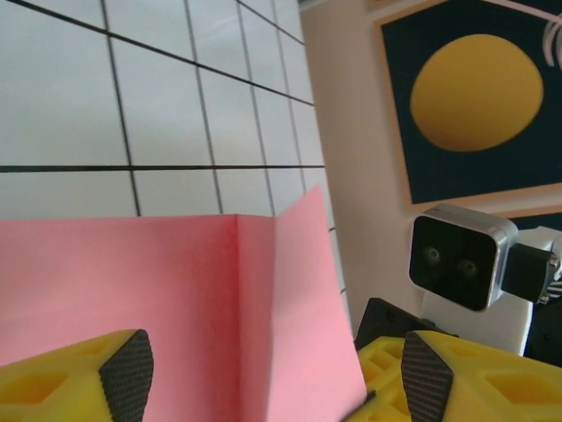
does the spot at 267,47 exceed 30 cm in distance from the camera
Yep.
The spot at 271,192: more than 75 cm from the lens or not?
Nope.
What distance is there between the spot at 83,61 and the spot at 395,224 (cm)? A rough figure will do.
54 cm.
the depth at the spot at 558,113 (cm)? A rough figure will do.
56 cm.
Identify the one closer to the camera: the spot at 395,224 or the spot at 504,276.
The spot at 504,276.
Could you tell me how far apart the spot at 89,63 and the spot at 558,113 really are (cm)? A rough figure will do.
61 cm.
